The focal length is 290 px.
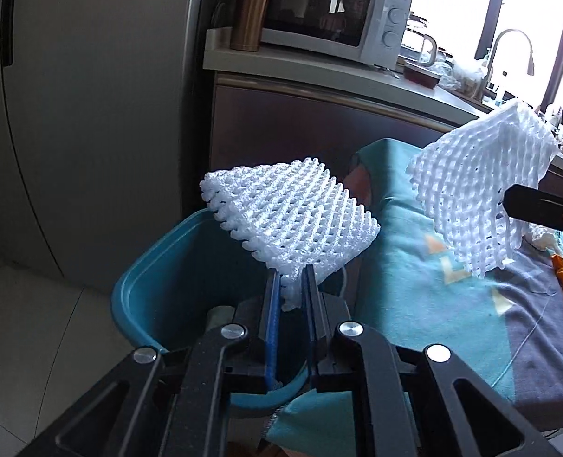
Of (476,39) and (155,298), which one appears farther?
(476,39)

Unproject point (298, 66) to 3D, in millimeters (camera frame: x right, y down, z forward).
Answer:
(33, -326, 511)

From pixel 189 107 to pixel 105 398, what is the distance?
0.564 meters

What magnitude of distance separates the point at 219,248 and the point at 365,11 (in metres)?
0.676

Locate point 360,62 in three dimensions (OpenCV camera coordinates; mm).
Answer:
(211, -441, 651)

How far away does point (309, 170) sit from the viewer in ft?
0.576

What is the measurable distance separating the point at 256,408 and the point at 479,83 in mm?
1384

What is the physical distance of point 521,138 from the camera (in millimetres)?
111

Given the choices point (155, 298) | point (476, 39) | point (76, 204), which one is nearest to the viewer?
point (155, 298)

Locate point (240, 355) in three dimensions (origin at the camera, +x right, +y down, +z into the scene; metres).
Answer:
(-0.012, 0.037, 0.076)

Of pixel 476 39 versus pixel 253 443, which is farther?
pixel 476 39

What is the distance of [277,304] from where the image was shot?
100mm

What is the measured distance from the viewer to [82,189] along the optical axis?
57.9cm

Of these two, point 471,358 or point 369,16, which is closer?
point 471,358

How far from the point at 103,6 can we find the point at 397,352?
615mm

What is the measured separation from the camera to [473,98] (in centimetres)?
97.1

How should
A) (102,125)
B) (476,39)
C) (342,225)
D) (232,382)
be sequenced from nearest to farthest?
(232,382), (342,225), (102,125), (476,39)

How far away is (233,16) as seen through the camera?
1.606 feet

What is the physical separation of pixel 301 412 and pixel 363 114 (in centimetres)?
58.1

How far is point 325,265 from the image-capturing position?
5.42 inches

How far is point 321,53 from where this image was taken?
651 mm

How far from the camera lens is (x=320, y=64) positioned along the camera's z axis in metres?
0.541

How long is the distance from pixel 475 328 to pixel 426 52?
3.374 ft
